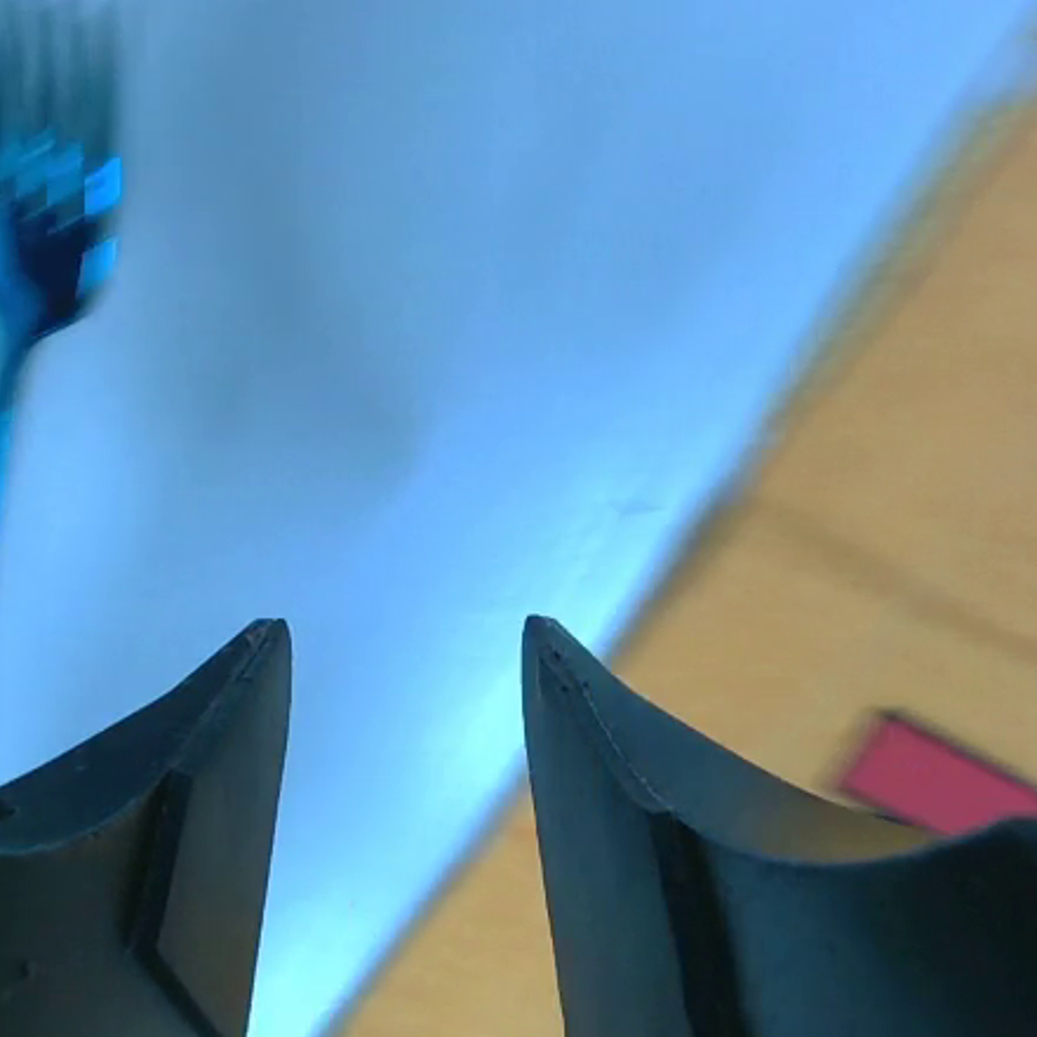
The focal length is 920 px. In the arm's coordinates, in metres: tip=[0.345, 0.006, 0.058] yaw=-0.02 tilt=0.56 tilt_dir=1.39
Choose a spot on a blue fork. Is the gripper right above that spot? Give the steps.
Blue fork: at (48, 184)
Spot straight below the gripper: (384, 549)
Gap right in the image ≈ -0.060 m
Gap up in the image ≈ 0.072 m
Image right, in the arm's axes = (cos(yaw), sin(yaw)) = (cos(-0.02), sin(-0.02)) = (1.000, -0.020)
Image up, in the arm's axes = (-sin(yaw), cos(yaw)) = (0.020, 1.000)
Move = gap right * image right + gap up * image up = -0.060 * (1.000, -0.020) + 0.072 * (0.020, 1.000) = (-0.059, 0.073) m
Target = tip + move = (0.345, 0.006) + (-0.059, 0.073) = (0.286, 0.079) m
Distance to move = sqrt((-0.059)^2 + 0.073^2) = 0.094 m
Lined up (within 0.02 m)? 0.094 >= 0.02, so no
